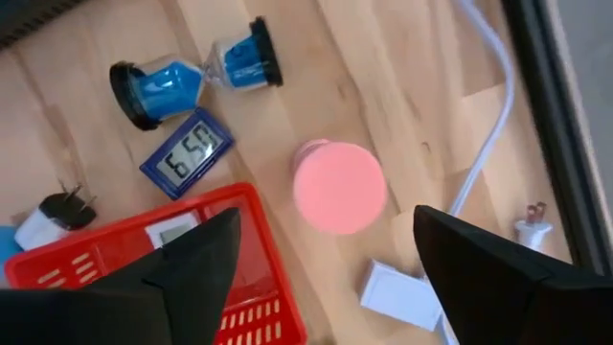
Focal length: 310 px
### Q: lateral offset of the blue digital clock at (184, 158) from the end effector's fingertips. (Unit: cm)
9.7cm to the left

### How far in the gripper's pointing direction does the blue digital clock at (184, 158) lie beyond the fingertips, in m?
around 0.116m

